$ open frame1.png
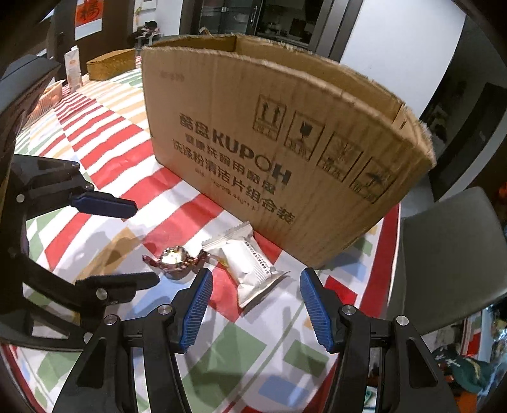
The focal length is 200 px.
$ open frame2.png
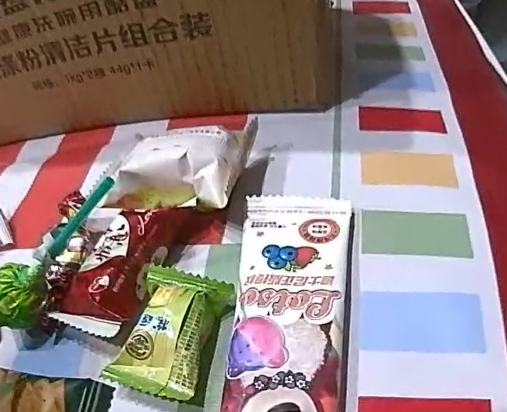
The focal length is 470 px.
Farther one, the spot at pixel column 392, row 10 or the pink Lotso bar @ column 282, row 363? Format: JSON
{"result": "spot at pixel column 392, row 10"}
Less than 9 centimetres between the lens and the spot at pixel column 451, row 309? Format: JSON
{"result": false}
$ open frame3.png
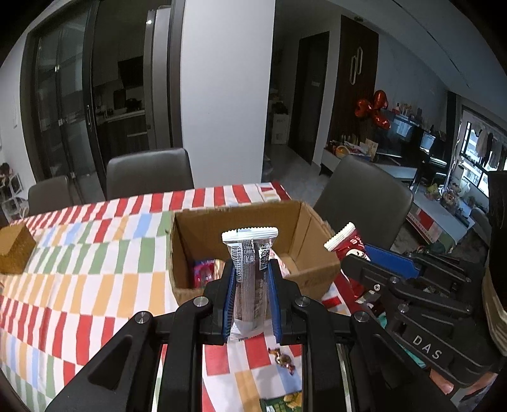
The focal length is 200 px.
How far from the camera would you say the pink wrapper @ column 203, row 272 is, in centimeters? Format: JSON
{"result_cm": 33.9}
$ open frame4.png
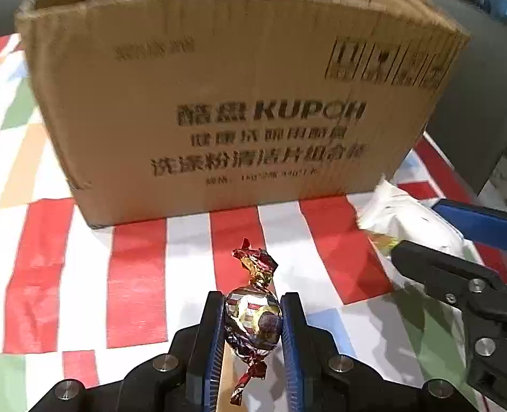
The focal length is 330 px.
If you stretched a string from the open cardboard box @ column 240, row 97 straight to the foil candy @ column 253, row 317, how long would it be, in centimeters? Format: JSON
{"result_cm": 9.9}
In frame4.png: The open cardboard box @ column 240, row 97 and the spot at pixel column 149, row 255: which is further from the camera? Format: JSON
{"result": "spot at pixel column 149, row 255"}
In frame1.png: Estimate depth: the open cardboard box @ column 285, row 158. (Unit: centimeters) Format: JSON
{"result_cm": 11.0}
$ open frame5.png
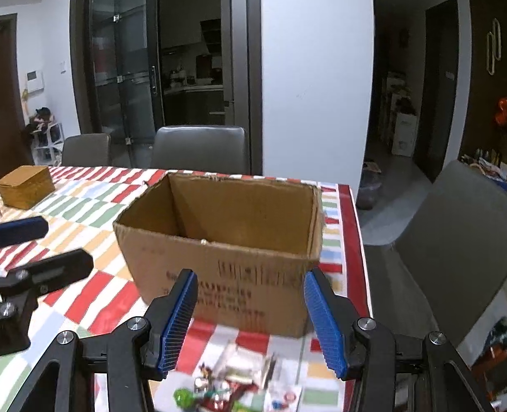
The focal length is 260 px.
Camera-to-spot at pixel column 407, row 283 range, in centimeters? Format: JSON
{"result_cm": 65.4}
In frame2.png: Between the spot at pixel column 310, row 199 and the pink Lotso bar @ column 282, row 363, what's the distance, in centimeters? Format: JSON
{"result_cm": 6.9}
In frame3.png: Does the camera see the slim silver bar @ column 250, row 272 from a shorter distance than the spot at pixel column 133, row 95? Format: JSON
{"result": true}
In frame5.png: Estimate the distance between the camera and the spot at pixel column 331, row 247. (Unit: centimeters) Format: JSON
{"result_cm": 45.2}
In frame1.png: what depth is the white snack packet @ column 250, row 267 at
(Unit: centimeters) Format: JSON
{"result_cm": 14.6}
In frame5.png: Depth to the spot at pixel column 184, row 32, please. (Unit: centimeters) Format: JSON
{"result_cm": 305.5}
